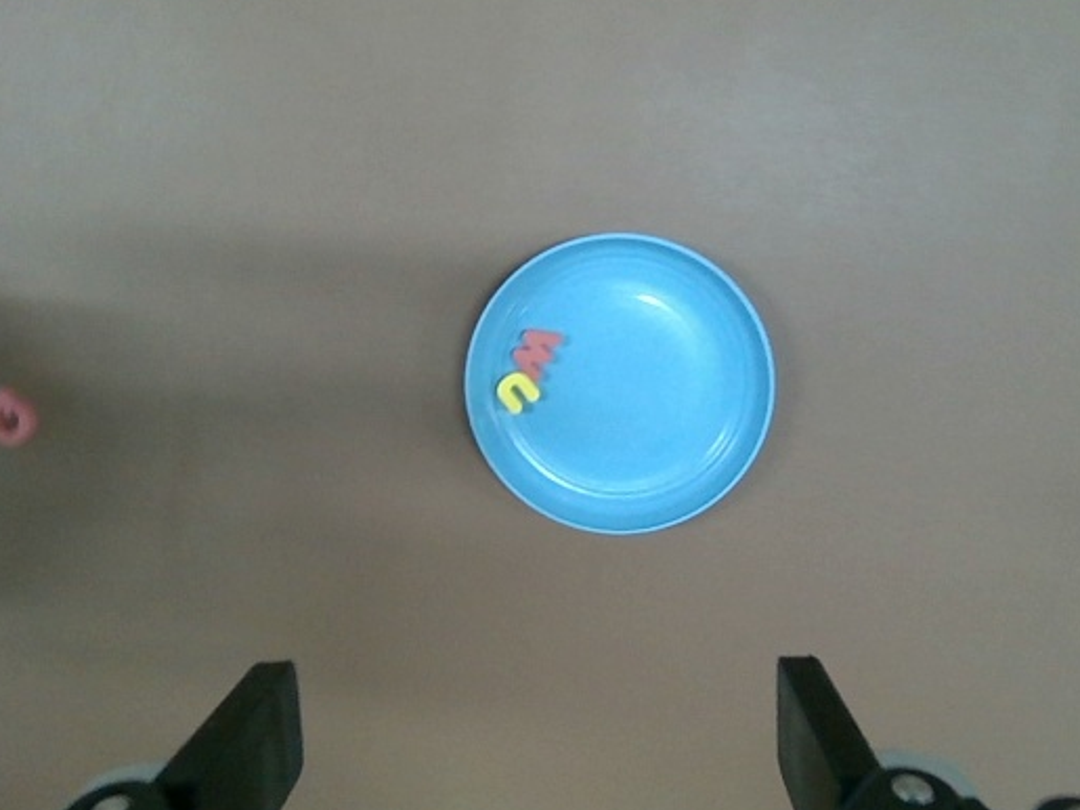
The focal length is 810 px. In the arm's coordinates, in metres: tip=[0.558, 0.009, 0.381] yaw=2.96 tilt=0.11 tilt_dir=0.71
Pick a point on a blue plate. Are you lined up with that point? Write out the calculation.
Blue plate: at (674, 424)
Going straight down, the gripper lands at: (611, 350)
Offset right in the picture ≈ 0.041 m
Offset up in the picture ≈ -0.050 m
Picture right, in the arm's axes = (cos(yaw), sin(yaw)) = (cos(2.96), sin(2.96)) = (-0.984, 0.181)
Picture up, in the arm's axes = (-sin(yaw), cos(yaw)) = (-0.181, -0.984)
Move = offset right · picture right + offset up · picture up = 0.041 · (-0.984, 0.181) + (-0.050) · (-0.181, -0.984) = (-0.031, 0.057) m
Goal = tip + move = (0.558, 0.009) + (-0.031, 0.057) = (0.527, 0.066) m
Length of the move = √((-0.031)² + 0.057²) = 0.065 m
Lined up (within 0.02 m)? 0.065 ≥ 0.02, so no
